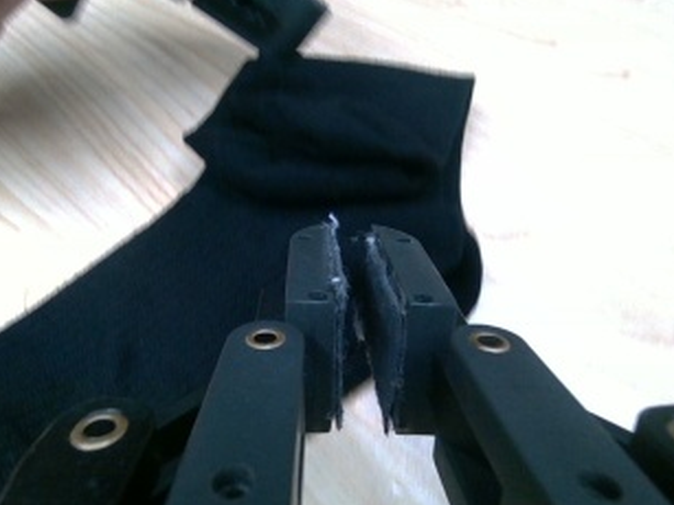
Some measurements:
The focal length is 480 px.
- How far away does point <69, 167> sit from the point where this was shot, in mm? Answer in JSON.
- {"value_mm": 178}
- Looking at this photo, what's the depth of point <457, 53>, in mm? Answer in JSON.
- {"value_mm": 211}
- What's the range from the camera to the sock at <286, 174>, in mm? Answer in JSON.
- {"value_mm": 160}
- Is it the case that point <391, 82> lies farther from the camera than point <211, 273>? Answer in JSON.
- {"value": true}
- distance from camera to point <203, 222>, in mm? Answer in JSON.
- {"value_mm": 158}
